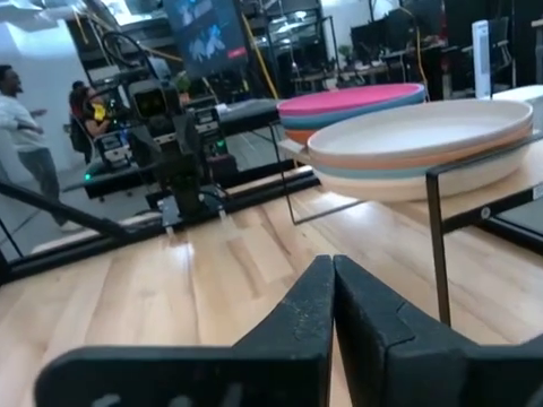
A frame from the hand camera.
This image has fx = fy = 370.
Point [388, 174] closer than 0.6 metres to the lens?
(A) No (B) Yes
(B)

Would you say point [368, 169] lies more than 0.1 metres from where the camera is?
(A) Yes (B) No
(A)

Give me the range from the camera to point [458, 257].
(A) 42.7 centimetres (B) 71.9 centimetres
(A)

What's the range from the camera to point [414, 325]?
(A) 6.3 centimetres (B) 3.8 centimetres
(A)

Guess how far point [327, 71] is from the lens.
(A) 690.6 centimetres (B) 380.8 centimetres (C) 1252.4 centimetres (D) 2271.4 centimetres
(B)

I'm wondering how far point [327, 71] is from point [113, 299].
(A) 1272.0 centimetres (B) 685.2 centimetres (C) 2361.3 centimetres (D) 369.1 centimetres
(D)

